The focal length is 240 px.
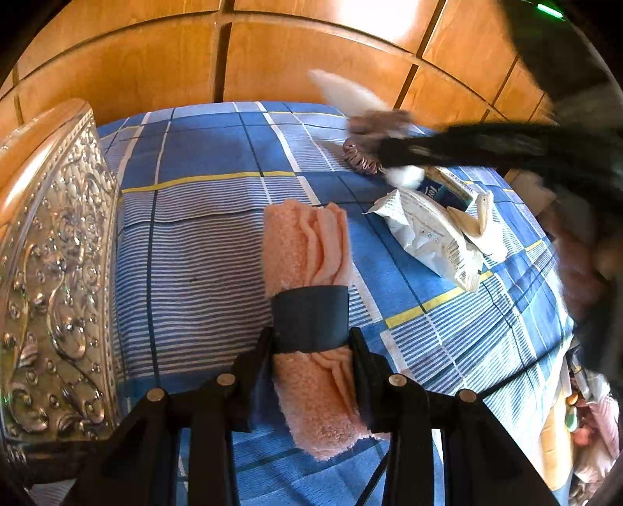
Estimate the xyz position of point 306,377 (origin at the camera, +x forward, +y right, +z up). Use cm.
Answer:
(8.7, -0.1, -4.1)

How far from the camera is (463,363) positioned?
13.7 centimetres

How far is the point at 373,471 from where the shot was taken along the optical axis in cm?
8.8

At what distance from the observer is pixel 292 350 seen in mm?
93

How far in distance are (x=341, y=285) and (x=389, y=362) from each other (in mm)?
64

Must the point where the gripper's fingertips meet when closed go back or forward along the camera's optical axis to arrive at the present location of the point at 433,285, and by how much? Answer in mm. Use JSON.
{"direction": "forward", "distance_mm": 43}

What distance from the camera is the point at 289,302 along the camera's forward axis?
9.7 cm

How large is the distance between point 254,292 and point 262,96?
371mm

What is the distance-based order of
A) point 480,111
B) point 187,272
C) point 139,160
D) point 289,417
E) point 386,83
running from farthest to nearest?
point 480,111, point 386,83, point 139,160, point 187,272, point 289,417

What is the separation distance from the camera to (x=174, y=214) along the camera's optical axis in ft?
0.492

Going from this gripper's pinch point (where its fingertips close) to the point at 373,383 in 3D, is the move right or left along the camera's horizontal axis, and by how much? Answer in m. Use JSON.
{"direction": "right", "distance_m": 0.023}

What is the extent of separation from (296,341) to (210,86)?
1.323ft

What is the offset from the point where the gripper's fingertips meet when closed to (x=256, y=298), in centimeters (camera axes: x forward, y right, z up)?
(0.2, -3.0, 2.0)

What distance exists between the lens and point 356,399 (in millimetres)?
83

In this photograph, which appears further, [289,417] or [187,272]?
[187,272]

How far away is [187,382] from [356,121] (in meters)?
0.175

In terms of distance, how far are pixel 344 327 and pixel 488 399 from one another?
0.141m

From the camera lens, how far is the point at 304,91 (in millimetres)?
342

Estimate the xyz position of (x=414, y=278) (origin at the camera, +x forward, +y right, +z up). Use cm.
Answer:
(17.4, 8.2, -0.5)

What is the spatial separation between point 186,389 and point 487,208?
0.239 metres

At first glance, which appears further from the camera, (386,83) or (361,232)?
(386,83)

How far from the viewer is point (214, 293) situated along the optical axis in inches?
5.02

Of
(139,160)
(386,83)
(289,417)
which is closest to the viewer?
(289,417)

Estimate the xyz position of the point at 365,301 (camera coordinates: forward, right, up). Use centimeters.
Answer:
(15.1, 3.6, -1.9)

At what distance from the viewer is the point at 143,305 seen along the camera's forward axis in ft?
0.353

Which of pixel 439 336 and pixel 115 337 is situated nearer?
pixel 115 337

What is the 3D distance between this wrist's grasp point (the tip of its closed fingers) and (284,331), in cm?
3.7
